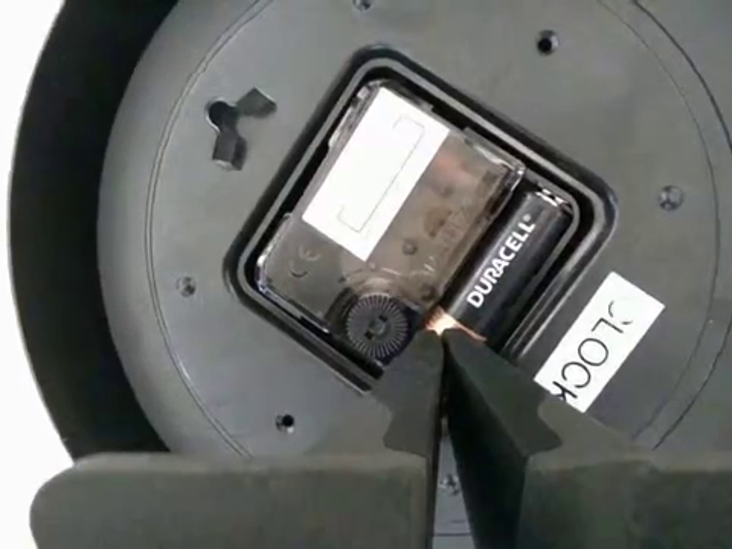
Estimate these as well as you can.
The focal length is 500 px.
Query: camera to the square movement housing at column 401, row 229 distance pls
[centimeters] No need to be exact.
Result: 11 centimeters
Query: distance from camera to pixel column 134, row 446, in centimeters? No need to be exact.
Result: 12 centimeters
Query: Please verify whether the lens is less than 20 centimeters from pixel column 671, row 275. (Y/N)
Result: Y
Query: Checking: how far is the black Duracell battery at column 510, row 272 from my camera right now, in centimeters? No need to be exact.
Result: 11 centimeters
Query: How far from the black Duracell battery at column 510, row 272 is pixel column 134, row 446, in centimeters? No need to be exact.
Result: 10 centimeters
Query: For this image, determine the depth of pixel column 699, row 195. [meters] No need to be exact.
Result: 0.10 meters
